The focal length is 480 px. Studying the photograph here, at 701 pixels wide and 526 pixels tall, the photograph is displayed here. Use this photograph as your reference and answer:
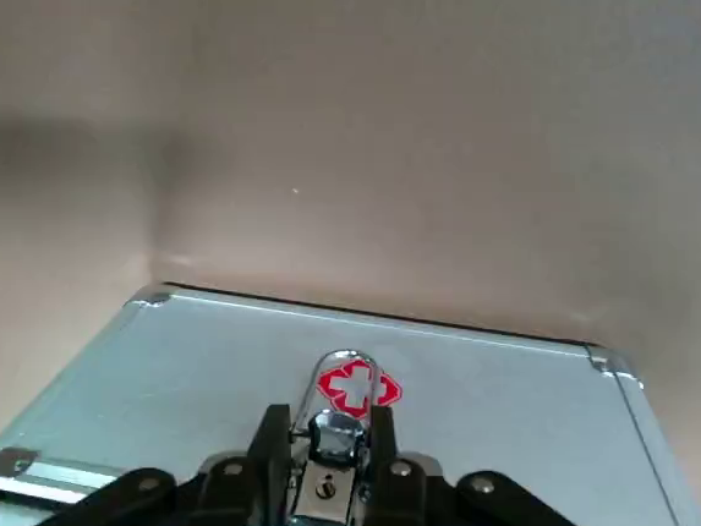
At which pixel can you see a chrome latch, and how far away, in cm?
(351, 390), 18.7 cm

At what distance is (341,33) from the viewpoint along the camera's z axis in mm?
178

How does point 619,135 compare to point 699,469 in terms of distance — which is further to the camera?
point 699,469

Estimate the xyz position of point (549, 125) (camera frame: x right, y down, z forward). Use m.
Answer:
(0.076, -0.052, 0.181)

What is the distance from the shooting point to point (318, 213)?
218 millimetres

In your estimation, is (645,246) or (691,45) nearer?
(691,45)

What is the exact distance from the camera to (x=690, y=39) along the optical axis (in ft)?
0.521

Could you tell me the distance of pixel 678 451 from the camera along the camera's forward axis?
9.80 inches

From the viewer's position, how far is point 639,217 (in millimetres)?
192

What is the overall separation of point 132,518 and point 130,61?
17.7 cm

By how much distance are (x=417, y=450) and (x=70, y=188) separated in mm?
204

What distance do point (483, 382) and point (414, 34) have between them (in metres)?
0.138

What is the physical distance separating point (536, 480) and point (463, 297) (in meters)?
0.090

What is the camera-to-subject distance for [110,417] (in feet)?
0.565

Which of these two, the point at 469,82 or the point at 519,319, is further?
the point at 519,319

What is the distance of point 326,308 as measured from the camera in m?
0.242

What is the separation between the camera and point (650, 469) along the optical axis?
0.161 meters

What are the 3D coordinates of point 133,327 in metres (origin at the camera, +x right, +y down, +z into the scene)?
(-0.099, 0.029, 0.216)
